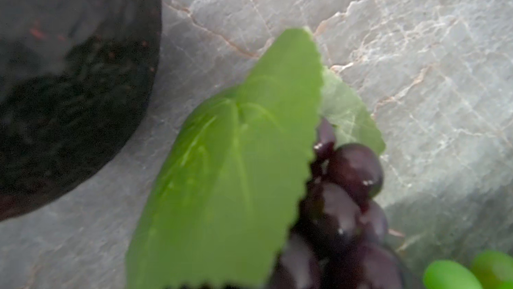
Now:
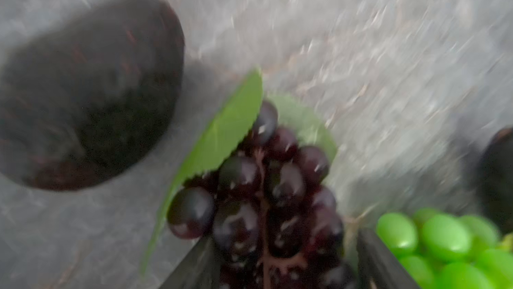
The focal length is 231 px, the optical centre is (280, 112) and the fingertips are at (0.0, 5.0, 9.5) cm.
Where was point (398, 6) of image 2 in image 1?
out of view
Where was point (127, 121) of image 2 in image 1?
[54, 125]
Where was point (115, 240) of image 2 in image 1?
[80, 259]
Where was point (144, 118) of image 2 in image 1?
[85, 117]
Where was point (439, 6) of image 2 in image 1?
out of view
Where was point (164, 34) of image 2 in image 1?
out of view
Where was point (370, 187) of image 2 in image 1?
[416, 212]
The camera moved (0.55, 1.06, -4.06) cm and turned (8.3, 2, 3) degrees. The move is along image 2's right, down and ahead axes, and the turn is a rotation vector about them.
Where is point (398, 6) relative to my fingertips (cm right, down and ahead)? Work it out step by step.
Same point in image 1: out of view, so can't triangulate
Depth ≈ 15.8 cm
Right of the camera ≈ 8.1 cm
Down from the camera ≈ -6.8 cm
Offset = (right, down, depth) - fingertips = (8.1, -6.8, 15.8) - (0.0, 5.0, 9.5) = (8.1, -11.8, 6.3) cm
Between the fingers? no
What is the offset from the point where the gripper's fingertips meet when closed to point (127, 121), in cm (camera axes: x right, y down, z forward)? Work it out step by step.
Same point in image 1: (54, 125)
Lens distortion: small
Corrected for the turn = (54, 125) rotated by (-8.3, -2, -3) degrees = (34, 173)
Parallax in x = 34 - 127 = -93 px
Pixels from centre = 34 - 280 = -246 px
Depth = (focal length * move right - pixels from centre * move ahead) / parallax = (231 * 0.55 - (-246) * (-4.06)) / (-93) = (127.05 - 998.76) / (-93) = -871.71 / (-93) = 9.4 cm
Right of the camera = (x - centre x) * depth / focal length = (127 - 280) * 9.4 / 231 = -6.2 cm
Down from the camera = (y - centre y) * depth / focal length = (121 - 112) * 9.4 / 231 = 0.4 cm
Offset = (right, down, depth) - fingertips = (-6.2, 0.4, 9.4) - (0.0, 5.0, 9.5) = (-6.2, -4.6, -0.1) cm
Between the fingers? no
